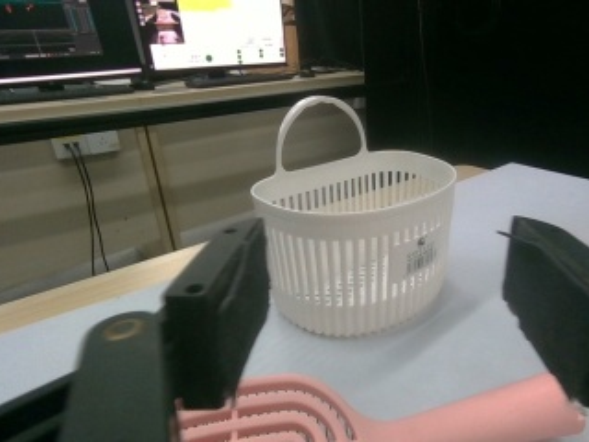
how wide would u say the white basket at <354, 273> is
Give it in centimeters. The span of the white basket at <354, 273> from edge to edge is 15.8 centimeters.
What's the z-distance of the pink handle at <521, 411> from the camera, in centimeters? Along the camera's viewing axis, the pink handle at <521, 411> is 19.1 centimeters out.
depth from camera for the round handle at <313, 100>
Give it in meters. The round handle at <313, 100> is at a depth of 0.314 meters.
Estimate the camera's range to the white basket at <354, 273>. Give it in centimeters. Seen from the camera, the white basket at <354, 273> lies at a depth of 25.9 centimeters.
